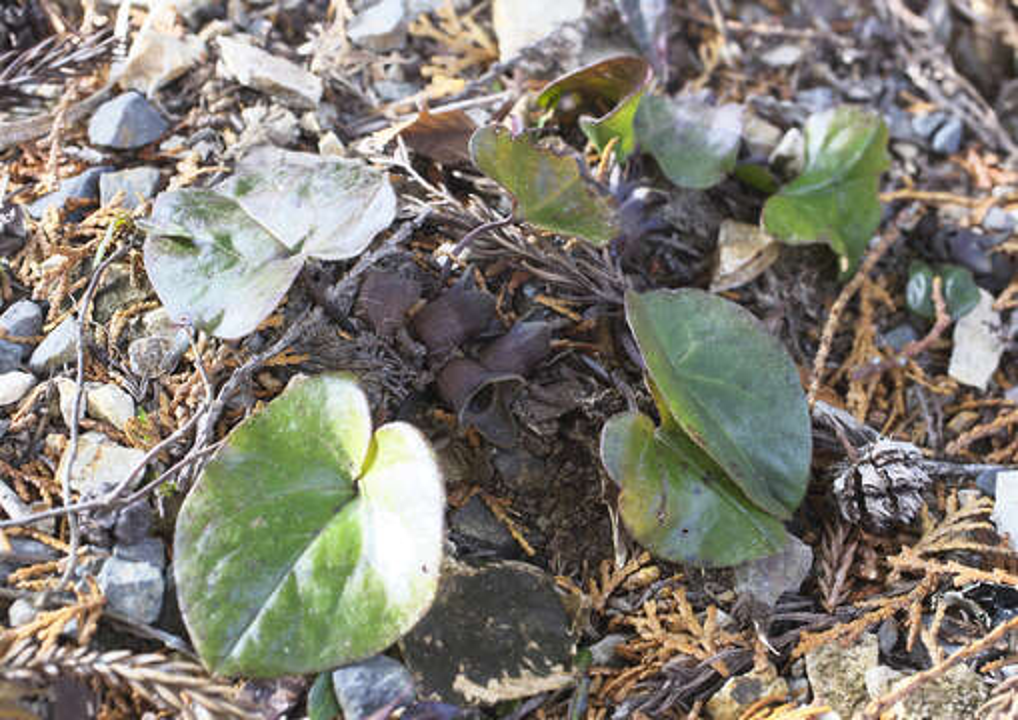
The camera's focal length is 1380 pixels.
Work out how far the dried seed pod near (881,485) is from the camera's viewpoint. Use cm. 32.0 centimetres
Which is more close to camera, the heart-shaped green leaf near (311,537) or the point at (1003,447)? the heart-shaped green leaf near (311,537)
distance from the dried seed pod near (881,485) to the heart-shaped green leaf near (311,537), in cm? 13.2 centimetres
